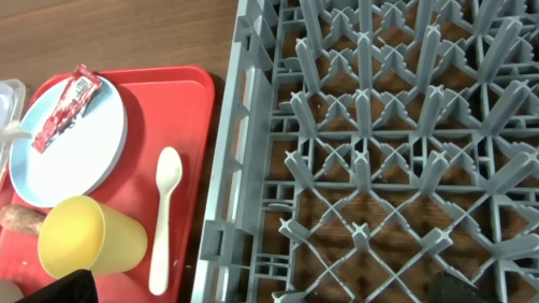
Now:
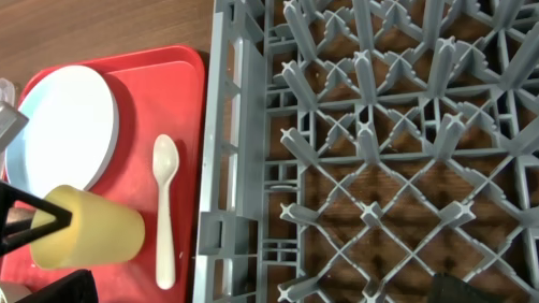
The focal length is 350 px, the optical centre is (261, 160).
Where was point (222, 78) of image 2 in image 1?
[235, 101]
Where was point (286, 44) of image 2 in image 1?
[292, 76]
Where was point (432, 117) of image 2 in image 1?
[419, 154]
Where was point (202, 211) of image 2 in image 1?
[207, 219]
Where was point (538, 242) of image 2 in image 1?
[507, 273]
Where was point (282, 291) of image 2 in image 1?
[276, 299]
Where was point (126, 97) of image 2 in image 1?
[136, 108]
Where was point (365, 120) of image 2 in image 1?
[361, 151]
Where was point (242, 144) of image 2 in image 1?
[246, 162]
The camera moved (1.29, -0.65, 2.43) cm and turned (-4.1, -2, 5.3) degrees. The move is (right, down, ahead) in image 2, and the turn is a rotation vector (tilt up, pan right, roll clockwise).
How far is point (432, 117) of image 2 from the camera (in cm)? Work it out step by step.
In image 1: (419, 154)
Lens distortion: small
Corrected for the turn = (419, 154) rotated by (4.1, 2, -5.3) degrees = (432, 113)
Disparity in y = 113 - 117 = -4 px, too small to triangulate
Estimated depth ~ 28.8 cm
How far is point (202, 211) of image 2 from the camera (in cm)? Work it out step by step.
In image 1: (207, 219)
Lens distortion: small
Corrected for the turn = (207, 219) rotated by (4.1, 2, -5.3) degrees = (224, 197)
Disparity in x = 224 - 202 = 22 px
Pixels from centre = 224 - 261 = -37 px
Depth = (focal length * move right - pixels from centre * move ahead) / disparity = (350 * 1.29 - (-37) * 2.43) / 22 = (451.5 - (-89.91)) / 22 = 541.41 / 22 = 24.6 cm
